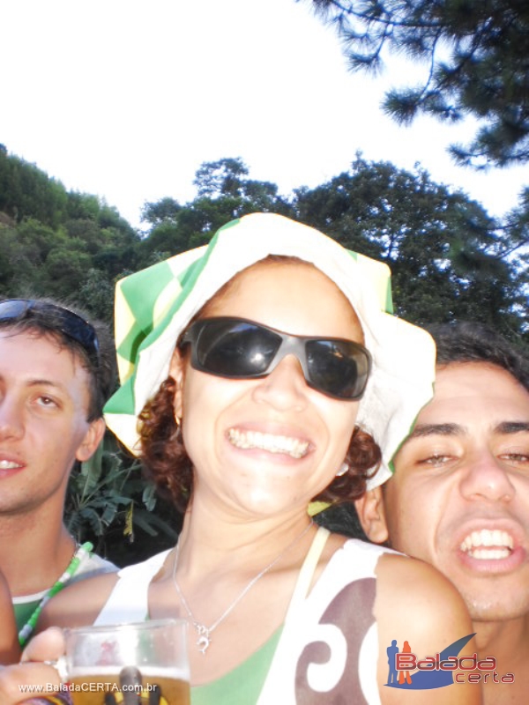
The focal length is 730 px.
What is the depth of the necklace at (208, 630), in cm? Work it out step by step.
Edge pixels: (312, 520), (200, 652)
Physical span ~ 15.8 cm
Span in pixels = sqrt((312 - 200)**2 + (652 - 520)**2) = 173 px
Depth = focal length * physical span / span in pixels = 730 * 15.8 / 173 = 66.7 cm
